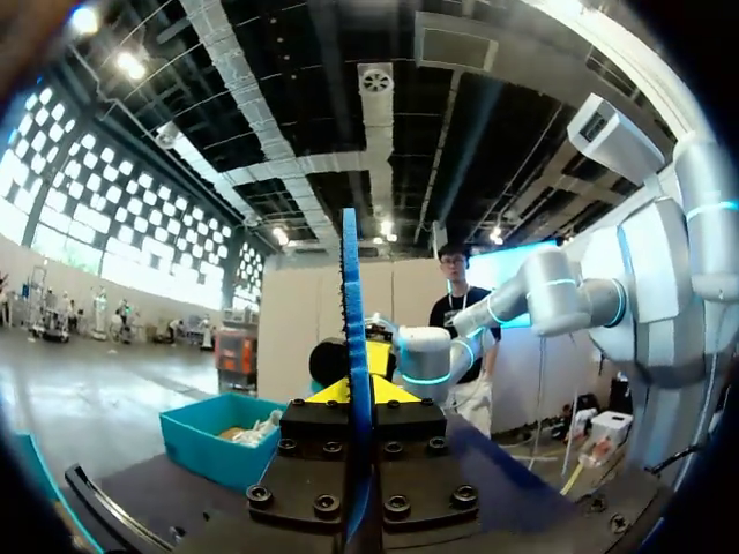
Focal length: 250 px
Which of the point at (463,449) and the point at (226,316) is at the front, depth-wise?
Answer: the point at (463,449)
what is the distance from camera to the point at (473,195) minus the distance to the point at (402,315)
Roughly is fine. Say it as you would aloud.
Answer: twelve feet
Which of the point at (198,109) and the point at (319,181) is the camera farther from?
Answer: the point at (319,181)
distance the point at (164,365) and the point at (319,181)
Roughly is fine. Say it as you would aloud.
Answer: twenty-one feet
For this image, determine the depth of the point at (164,365). Roughly is fine. Say it as you would aloud.
Answer: twelve feet
